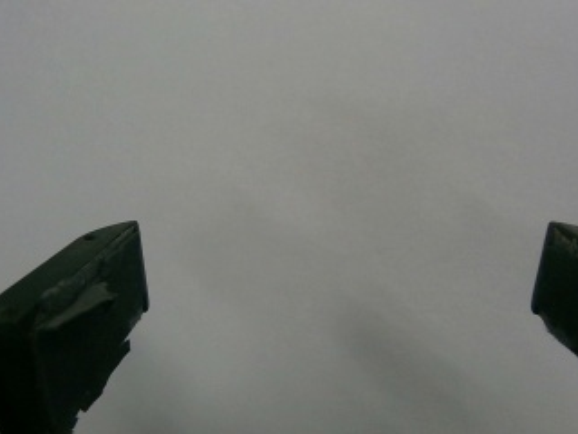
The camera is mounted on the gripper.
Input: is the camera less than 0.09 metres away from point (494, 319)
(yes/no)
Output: no
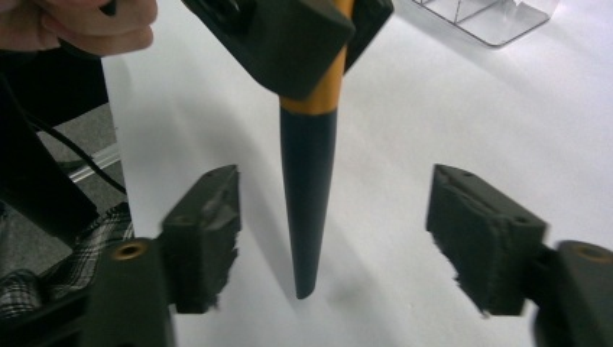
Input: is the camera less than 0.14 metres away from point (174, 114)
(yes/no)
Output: no
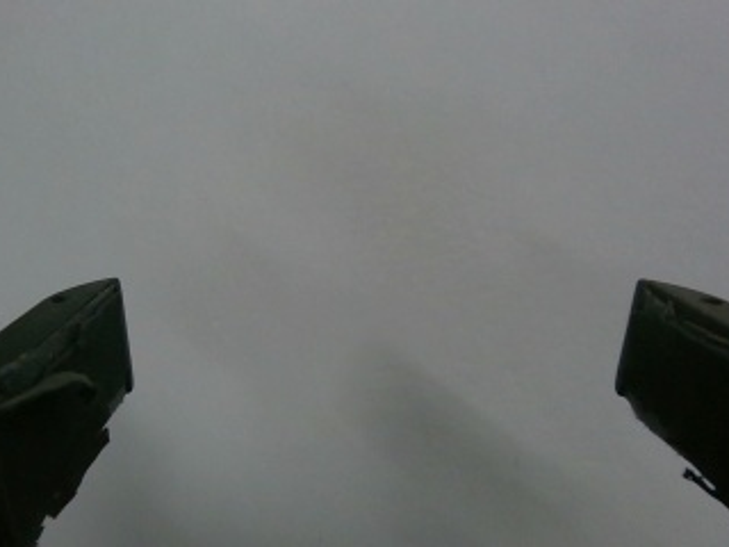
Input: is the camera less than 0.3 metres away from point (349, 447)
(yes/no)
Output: yes
